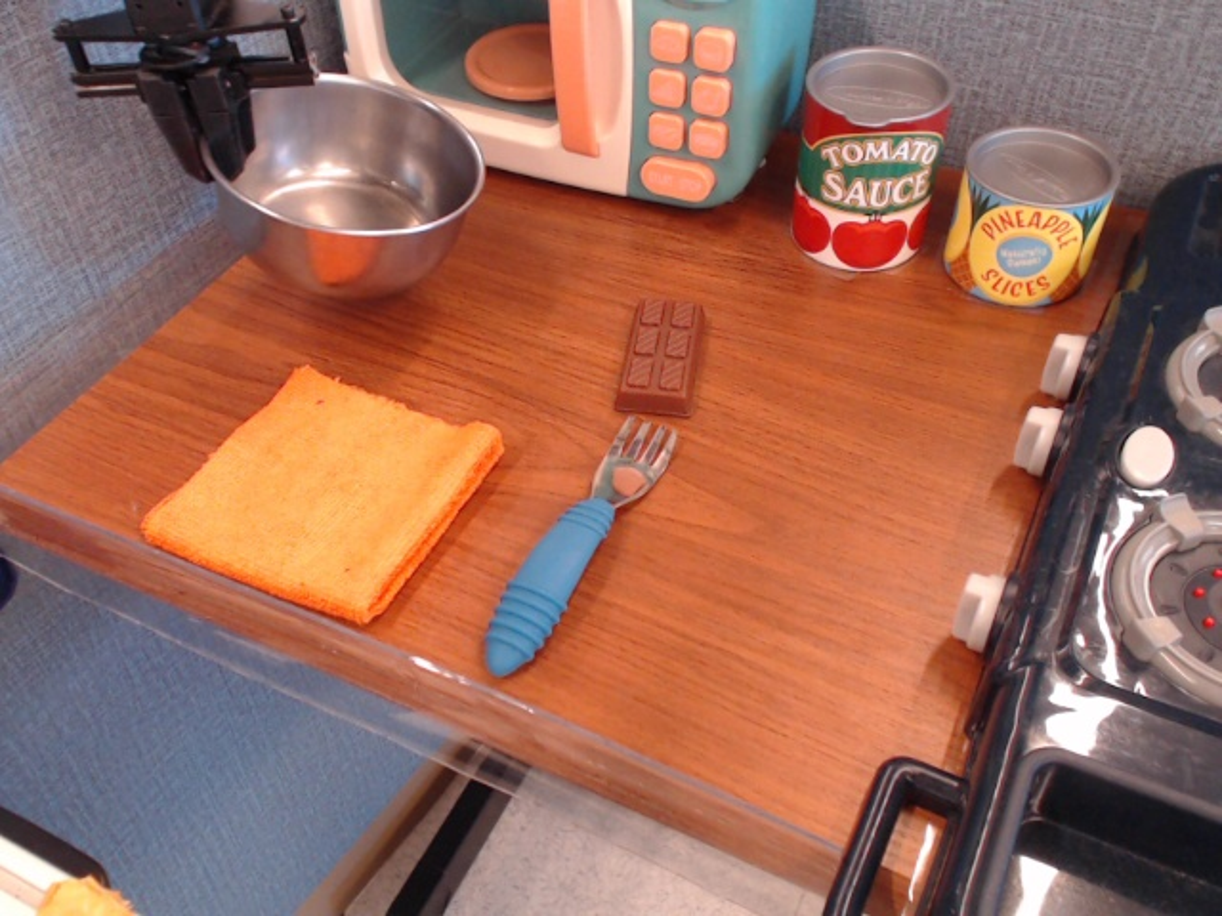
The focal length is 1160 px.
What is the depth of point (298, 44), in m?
0.459
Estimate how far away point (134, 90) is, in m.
0.474
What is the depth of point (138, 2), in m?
0.441
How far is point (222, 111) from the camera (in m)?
0.468
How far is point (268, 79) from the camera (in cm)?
46.8
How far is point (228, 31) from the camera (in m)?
0.449
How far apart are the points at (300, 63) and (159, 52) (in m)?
0.057
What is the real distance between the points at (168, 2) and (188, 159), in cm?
6.6
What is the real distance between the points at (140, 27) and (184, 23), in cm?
1.8
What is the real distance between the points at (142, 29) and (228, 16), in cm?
3.3
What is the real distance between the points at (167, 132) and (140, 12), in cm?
4.9
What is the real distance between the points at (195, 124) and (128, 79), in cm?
3.0
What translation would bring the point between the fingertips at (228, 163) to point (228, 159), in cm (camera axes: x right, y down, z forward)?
0.6, 0.3, -1.7
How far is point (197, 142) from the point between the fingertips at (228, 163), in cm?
1.8
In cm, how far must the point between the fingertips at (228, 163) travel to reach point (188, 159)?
2.0
